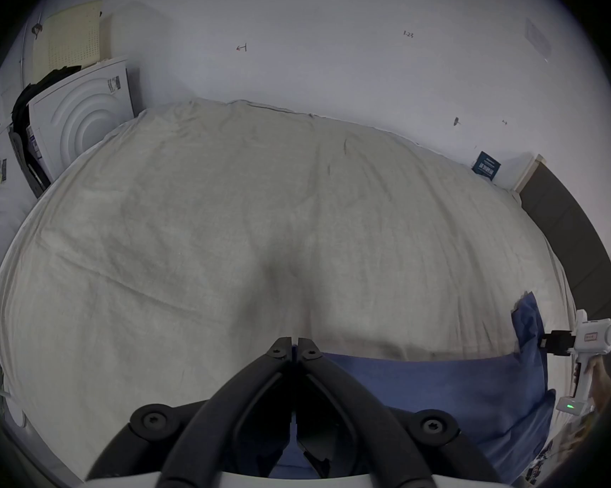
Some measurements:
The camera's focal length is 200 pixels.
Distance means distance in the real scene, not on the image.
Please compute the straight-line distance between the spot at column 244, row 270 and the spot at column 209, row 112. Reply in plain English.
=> That's roughly 650 millimetres.
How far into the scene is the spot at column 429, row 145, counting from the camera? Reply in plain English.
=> It's 771 millimetres away.
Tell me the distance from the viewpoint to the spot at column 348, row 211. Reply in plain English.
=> 316 millimetres, roughly.
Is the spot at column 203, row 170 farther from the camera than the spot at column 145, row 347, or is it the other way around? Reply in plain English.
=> The spot at column 203, row 170, by depth.
